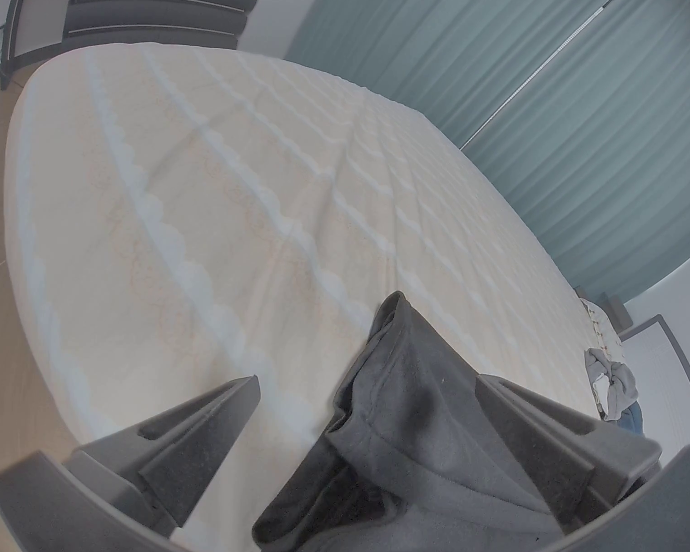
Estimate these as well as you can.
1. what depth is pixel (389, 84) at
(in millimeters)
1261
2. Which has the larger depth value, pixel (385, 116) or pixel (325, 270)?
pixel (385, 116)
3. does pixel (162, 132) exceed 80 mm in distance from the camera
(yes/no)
yes
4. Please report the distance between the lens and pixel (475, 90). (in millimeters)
1024
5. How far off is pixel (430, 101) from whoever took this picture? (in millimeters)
1194
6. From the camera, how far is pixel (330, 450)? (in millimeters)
98
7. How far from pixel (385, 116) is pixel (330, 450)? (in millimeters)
662
